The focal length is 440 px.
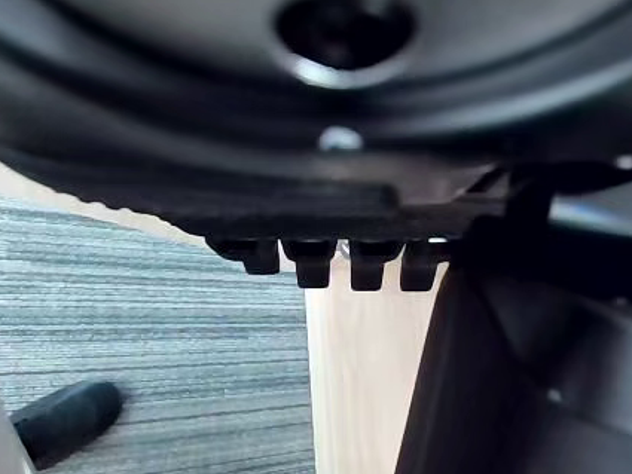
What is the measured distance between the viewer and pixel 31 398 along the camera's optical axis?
0.565 metres

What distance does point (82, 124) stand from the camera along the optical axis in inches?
1.80

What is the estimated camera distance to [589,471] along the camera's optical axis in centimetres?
3.6

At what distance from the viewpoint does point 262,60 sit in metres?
0.042

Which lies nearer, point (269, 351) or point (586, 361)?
point (586, 361)

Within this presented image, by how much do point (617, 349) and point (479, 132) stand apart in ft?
0.076

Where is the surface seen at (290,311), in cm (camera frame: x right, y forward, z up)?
(-4.2, 74.2, -12.6)

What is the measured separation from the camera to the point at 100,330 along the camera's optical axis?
24.64 inches

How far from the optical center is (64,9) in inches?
1.65

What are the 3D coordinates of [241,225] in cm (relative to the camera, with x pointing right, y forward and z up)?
(-1.1, 6.7, 0.2)

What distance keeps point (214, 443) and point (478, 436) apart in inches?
26.13

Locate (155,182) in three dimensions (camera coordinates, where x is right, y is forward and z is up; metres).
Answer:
(-0.017, 0.049, 0.006)

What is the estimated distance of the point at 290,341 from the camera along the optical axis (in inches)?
28.49

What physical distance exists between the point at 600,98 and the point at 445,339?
2.9cm

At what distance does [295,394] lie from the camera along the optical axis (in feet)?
2.278

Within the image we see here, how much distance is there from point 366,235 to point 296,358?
26.80 inches

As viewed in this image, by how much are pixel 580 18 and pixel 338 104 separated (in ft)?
0.074

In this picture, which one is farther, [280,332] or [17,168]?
[280,332]

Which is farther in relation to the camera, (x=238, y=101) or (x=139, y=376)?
(x=139, y=376)

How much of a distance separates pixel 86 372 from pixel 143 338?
0.080 meters

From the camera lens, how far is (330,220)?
2.37 inches
